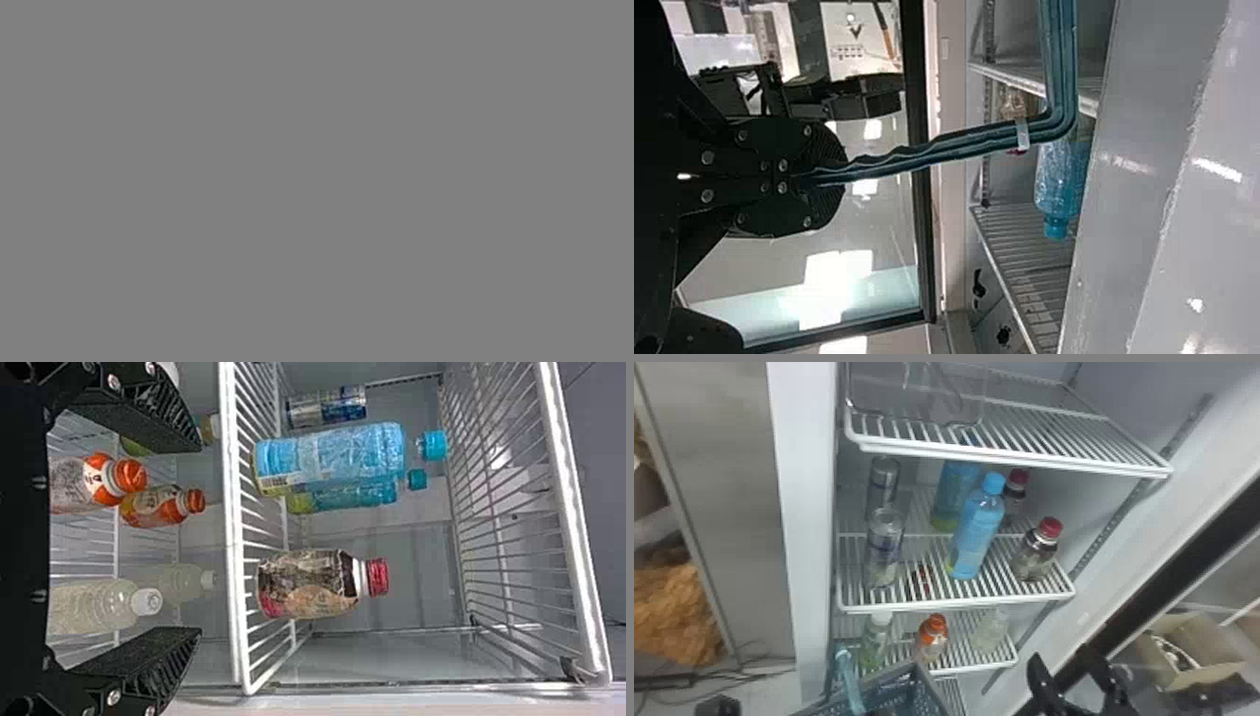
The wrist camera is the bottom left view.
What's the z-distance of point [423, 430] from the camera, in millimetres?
614 millimetres
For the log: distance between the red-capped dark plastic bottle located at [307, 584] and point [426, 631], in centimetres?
32.9 centimetres
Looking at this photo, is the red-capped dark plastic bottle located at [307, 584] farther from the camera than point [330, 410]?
no
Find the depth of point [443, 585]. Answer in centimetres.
59.1 centimetres
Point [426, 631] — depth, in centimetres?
54.3 centimetres
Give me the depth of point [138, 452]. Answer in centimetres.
54.5 centimetres
